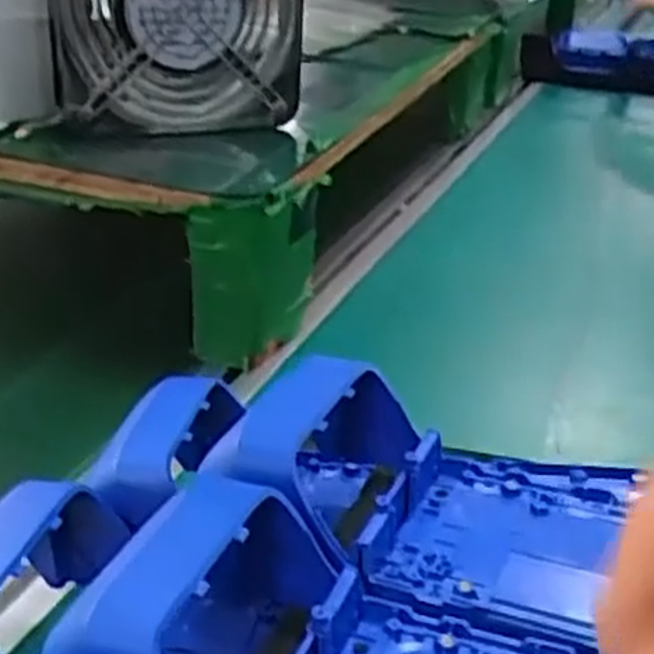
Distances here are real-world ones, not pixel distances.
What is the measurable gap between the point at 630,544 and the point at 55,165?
1.369 feet

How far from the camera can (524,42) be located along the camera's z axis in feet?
4.223

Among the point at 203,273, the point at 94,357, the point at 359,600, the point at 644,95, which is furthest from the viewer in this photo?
the point at 644,95

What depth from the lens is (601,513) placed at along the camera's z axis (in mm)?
362

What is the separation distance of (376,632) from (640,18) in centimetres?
106.1

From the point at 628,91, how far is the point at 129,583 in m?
1.144

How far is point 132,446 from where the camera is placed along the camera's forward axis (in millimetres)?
379

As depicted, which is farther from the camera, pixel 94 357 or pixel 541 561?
pixel 94 357

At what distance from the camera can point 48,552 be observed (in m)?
0.371

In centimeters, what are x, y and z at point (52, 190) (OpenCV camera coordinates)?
(-15.3, -7.6, 54.4)

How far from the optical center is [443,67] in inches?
32.76

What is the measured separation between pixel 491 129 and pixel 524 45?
31.6 centimetres

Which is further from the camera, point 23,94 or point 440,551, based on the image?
point 23,94

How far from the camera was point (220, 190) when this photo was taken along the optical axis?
0.532 m

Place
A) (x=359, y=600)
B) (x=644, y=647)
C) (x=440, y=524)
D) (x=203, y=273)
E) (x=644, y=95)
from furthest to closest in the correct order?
1. (x=644, y=95)
2. (x=203, y=273)
3. (x=440, y=524)
4. (x=359, y=600)
5. (x=644, y=647)

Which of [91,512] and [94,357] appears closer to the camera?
[91,512]

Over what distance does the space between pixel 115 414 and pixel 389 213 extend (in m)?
0.329

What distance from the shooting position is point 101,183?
21.17 inches

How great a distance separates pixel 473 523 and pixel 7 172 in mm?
345

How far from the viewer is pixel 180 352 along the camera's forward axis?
0.582m

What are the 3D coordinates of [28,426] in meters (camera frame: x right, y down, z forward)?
(-0.175, 0.059, 0.575)

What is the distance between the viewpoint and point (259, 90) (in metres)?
0.612

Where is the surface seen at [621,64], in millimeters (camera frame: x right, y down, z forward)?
(371, -331, 1245)
